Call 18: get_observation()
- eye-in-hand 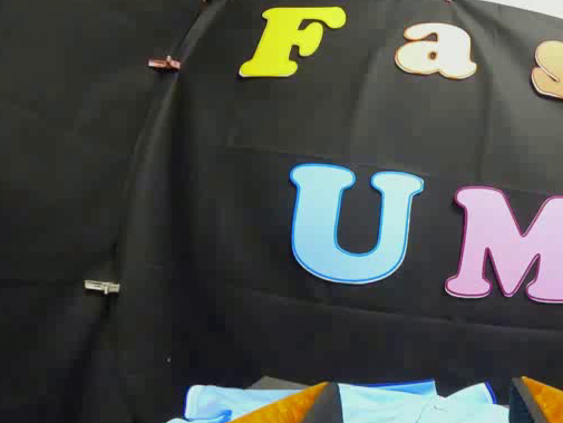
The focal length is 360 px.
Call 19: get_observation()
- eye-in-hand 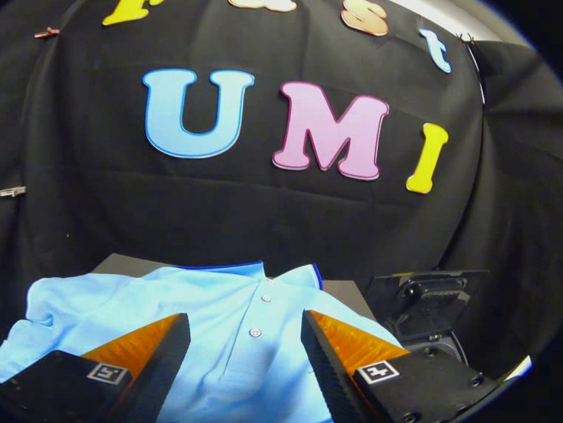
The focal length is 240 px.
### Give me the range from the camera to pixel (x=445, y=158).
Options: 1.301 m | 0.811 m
0.811 m

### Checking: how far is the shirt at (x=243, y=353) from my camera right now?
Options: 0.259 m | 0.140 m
0.140 m

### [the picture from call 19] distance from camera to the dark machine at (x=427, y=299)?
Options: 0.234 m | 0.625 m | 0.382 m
0.382 m

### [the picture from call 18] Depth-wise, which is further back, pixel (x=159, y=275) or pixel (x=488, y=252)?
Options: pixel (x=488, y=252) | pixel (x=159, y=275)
pixel (x=159, y=275)

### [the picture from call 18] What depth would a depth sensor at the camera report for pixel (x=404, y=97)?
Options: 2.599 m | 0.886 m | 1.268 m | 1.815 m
0.886 m

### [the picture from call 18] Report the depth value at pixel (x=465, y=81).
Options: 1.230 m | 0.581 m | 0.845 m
0.845 m

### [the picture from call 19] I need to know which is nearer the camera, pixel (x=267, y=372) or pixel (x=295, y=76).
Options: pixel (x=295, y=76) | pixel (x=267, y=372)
pixel (x=267, y=372)

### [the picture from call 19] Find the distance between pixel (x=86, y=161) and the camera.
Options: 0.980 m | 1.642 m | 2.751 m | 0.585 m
0.585 m

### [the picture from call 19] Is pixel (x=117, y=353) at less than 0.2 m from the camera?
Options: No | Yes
Yes

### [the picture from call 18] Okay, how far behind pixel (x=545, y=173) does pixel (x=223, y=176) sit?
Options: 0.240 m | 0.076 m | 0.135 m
0.240 m

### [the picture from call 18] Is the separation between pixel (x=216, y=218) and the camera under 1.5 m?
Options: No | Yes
Yes

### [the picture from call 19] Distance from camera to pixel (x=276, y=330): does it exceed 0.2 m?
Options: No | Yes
No

